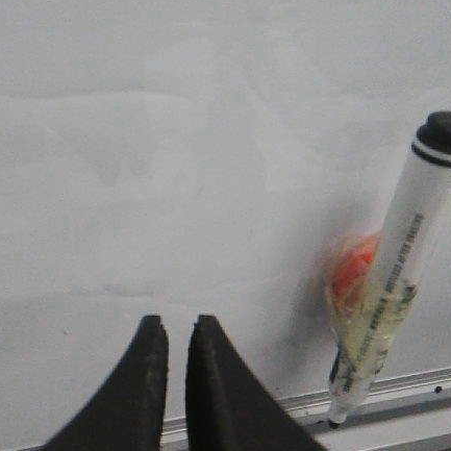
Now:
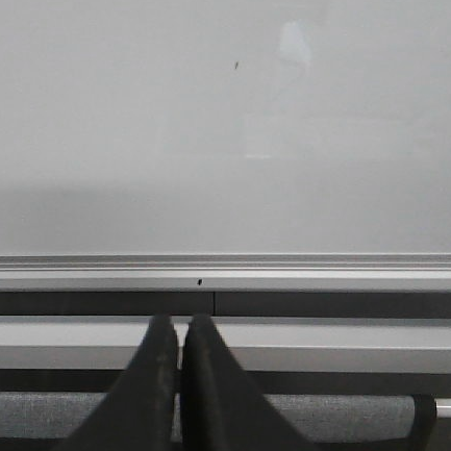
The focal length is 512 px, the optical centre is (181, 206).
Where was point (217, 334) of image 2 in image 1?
on the gripper
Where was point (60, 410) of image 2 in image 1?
out of view
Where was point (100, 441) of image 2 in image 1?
on the gripper
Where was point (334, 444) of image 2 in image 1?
out of view
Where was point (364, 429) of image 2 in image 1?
out of view
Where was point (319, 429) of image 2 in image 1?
out of view
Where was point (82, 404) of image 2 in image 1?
out of view
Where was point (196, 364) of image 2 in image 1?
on the gripper
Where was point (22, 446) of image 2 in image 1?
out of view
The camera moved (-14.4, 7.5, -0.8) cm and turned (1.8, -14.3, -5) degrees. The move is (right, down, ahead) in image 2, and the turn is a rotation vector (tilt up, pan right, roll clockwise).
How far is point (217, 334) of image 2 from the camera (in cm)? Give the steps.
Same point in image 1: it moves with the camera, so can't triangulate
Depth ≈ 10.2 cm
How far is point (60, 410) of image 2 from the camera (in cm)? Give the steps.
Same point in image 1: out of view, so can't triangulate
Depth ≈ 29.1 cm
